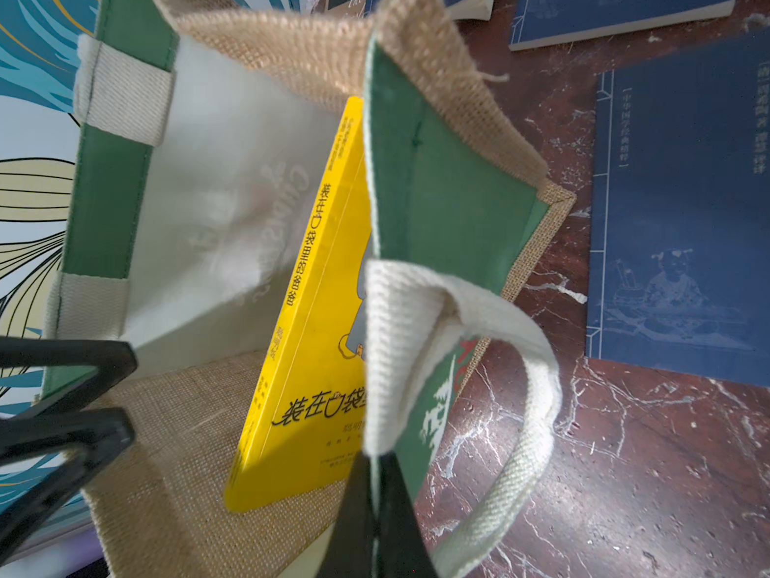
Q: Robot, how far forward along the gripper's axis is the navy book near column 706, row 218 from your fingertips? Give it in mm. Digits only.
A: 129
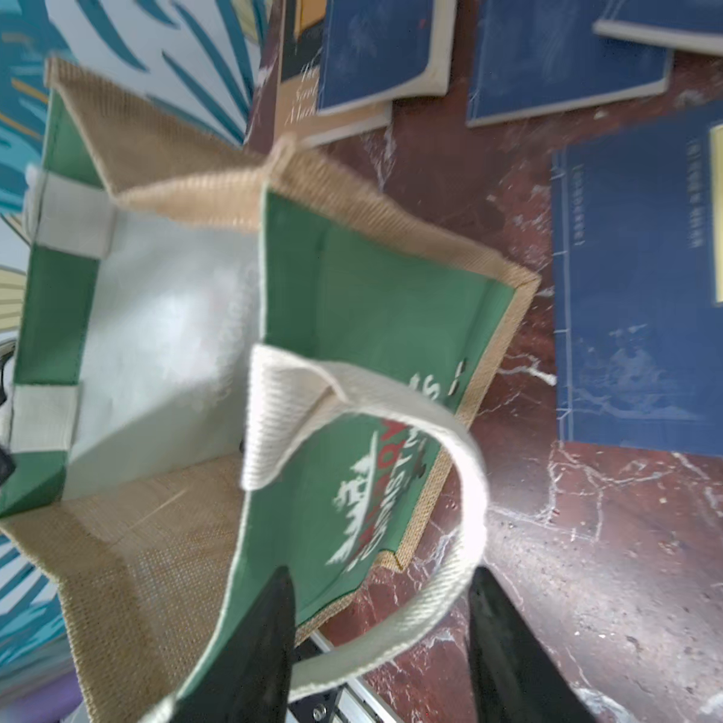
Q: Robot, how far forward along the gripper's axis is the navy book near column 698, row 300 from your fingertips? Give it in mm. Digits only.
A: 157
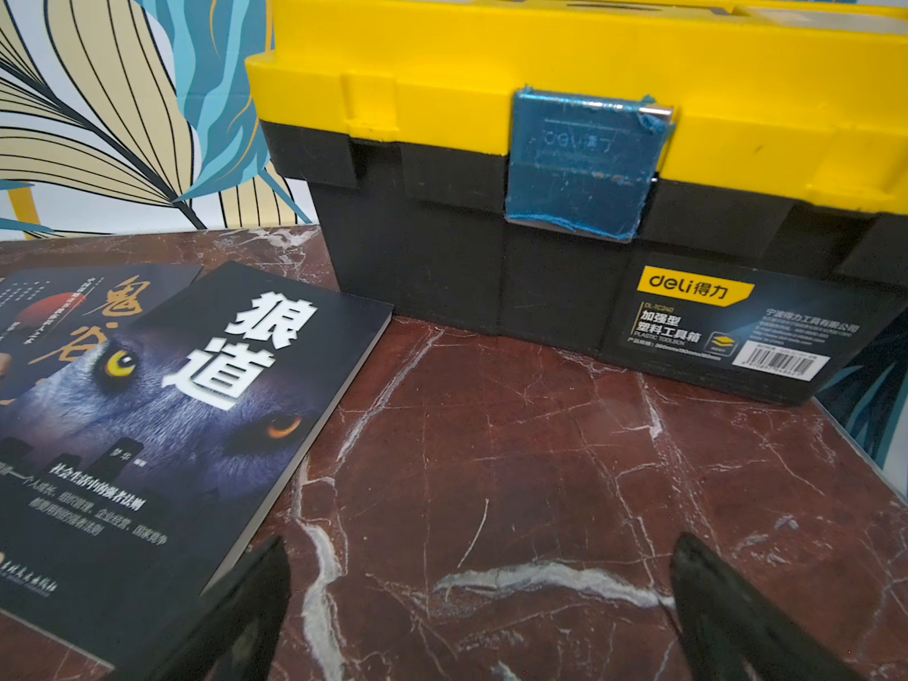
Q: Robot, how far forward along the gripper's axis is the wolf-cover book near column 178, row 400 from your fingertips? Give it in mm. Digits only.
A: 114
